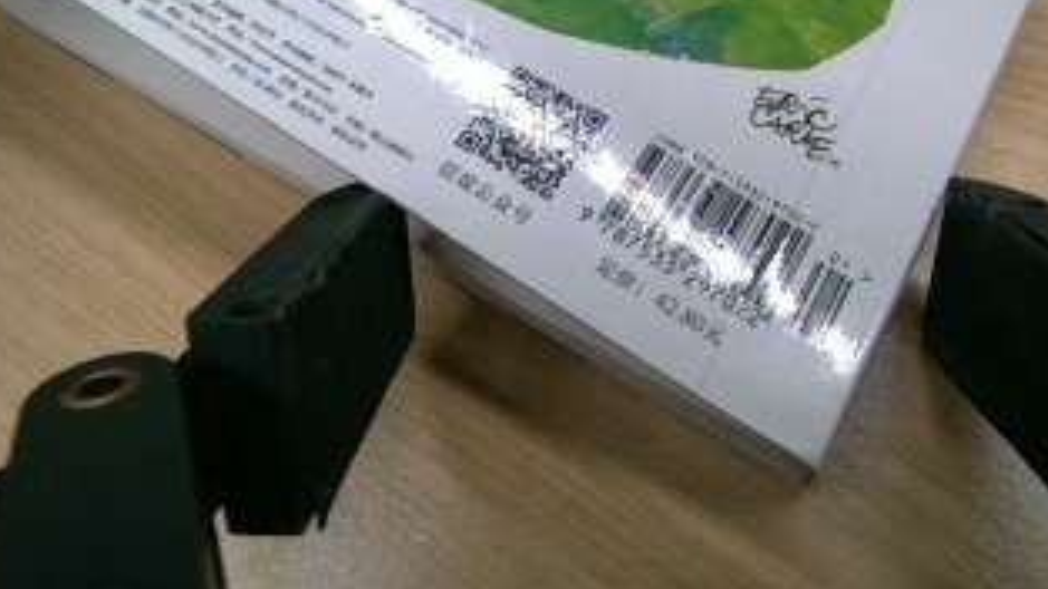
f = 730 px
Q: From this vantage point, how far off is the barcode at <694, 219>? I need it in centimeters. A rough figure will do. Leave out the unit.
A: 8
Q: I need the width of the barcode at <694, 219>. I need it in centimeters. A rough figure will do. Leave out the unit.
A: 1
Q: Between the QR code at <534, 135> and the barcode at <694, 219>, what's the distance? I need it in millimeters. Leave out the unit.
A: 26
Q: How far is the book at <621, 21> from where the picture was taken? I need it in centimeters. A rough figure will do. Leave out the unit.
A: 9
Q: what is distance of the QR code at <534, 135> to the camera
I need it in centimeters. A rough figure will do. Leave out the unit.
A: 10
